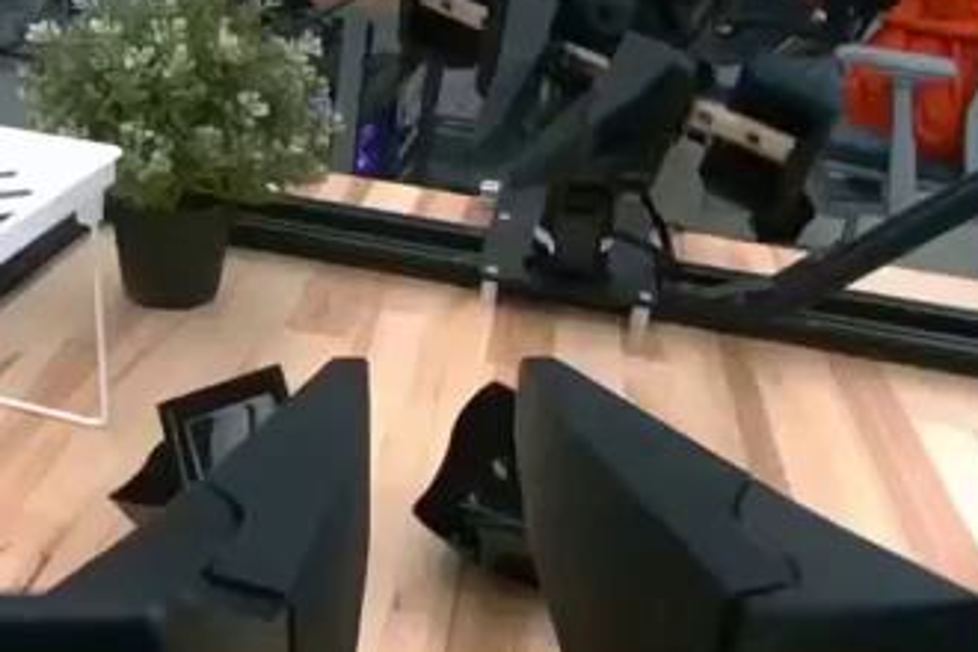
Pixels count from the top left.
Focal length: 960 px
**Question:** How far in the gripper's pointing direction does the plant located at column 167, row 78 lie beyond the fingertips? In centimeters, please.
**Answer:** About 41.9 centimeters

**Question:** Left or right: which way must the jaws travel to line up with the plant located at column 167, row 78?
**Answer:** Left

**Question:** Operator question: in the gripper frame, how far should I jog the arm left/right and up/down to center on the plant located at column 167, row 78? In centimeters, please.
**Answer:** Left 11.6 centimeters, down 3.9 centimeters

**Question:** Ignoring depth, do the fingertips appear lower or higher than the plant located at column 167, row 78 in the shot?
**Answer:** Lower

